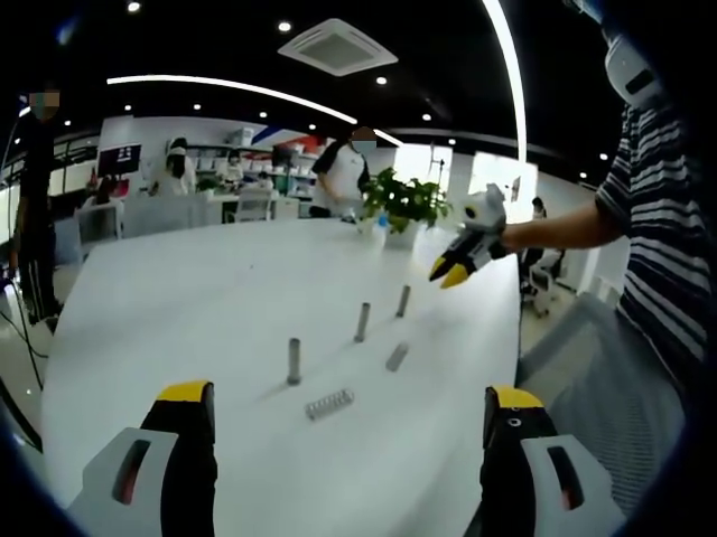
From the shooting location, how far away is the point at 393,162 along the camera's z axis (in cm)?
527.3

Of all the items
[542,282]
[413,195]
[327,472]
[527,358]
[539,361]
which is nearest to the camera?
[327,472]

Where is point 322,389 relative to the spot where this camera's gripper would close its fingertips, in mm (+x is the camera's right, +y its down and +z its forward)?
(-38, 64, 124)

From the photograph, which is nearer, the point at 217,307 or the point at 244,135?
the point at 217,307

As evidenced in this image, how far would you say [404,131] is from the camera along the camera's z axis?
4672mm

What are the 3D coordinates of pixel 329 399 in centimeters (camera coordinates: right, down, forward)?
(-2.4, 12.6, 22.2)

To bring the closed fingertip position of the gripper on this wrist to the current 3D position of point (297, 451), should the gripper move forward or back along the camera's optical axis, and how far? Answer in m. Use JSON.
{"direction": "forward", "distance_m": 0.047}

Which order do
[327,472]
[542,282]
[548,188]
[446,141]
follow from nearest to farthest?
[327,472], [542,282], [548,188], [446,141]

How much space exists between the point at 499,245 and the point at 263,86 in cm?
467.3

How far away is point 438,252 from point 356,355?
85.8cm

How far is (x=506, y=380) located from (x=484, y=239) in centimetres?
23.0

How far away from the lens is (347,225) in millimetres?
1391

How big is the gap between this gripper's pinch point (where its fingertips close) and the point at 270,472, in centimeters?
12.3

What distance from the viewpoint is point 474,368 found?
11.66 inches

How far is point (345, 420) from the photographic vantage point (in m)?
0.205

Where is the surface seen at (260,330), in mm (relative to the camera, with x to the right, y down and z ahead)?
(-135, 76, 323)

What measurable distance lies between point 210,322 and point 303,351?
0.156m

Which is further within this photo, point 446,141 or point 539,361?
point 446,141

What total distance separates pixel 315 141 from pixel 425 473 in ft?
20.109

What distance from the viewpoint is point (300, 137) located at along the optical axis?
4841 millimetres

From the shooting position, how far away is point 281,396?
0.220 m

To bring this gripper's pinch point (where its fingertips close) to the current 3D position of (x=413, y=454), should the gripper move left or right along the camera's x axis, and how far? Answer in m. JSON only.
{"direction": "right", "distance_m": 0.052}

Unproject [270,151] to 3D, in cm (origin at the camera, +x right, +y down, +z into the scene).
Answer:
(-184.2, -282.8, 453.7)

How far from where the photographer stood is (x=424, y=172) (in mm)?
4909

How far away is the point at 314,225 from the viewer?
1.247 meters

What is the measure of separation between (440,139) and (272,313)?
5.677 m

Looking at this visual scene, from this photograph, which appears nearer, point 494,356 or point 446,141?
point 494,356
